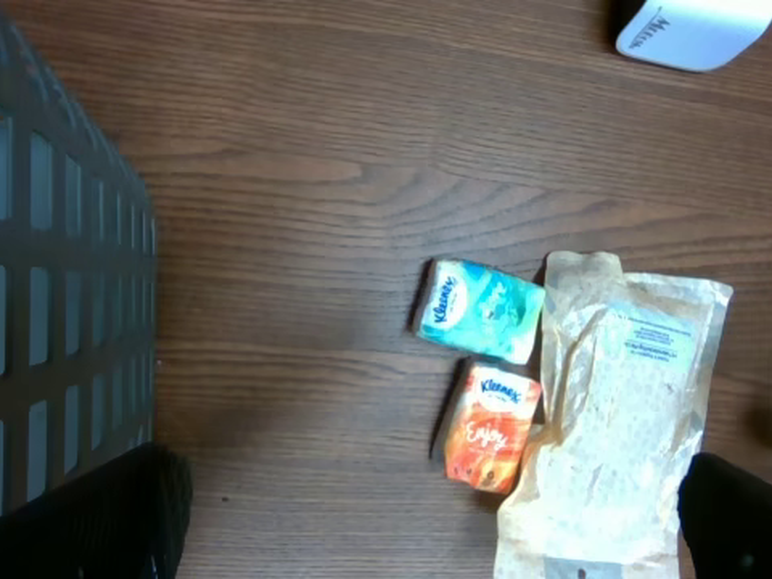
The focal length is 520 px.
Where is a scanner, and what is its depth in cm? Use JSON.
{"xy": [692, 24], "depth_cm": 33.5}
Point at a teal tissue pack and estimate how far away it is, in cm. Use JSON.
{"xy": [480, 309], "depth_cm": 32.8}
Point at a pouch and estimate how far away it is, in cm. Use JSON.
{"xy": [620, 420], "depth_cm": 33.9}
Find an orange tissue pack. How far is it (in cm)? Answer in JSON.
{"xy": [488, 427], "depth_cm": 33.2}
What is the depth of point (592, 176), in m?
0.375
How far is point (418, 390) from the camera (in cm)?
35.0
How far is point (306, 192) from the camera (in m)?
0.334
